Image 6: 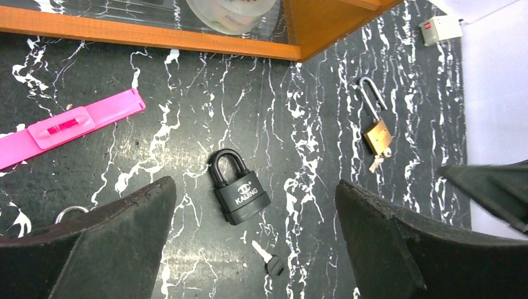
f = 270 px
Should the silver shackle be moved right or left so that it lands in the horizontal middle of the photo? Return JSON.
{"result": "left"}
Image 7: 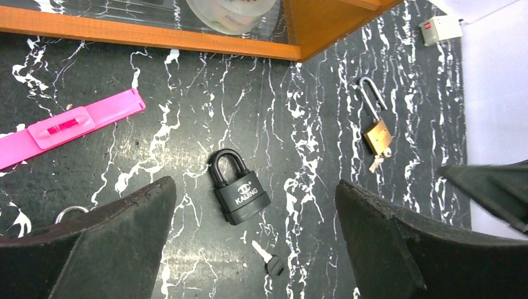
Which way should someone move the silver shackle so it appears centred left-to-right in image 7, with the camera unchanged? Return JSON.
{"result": "left"}
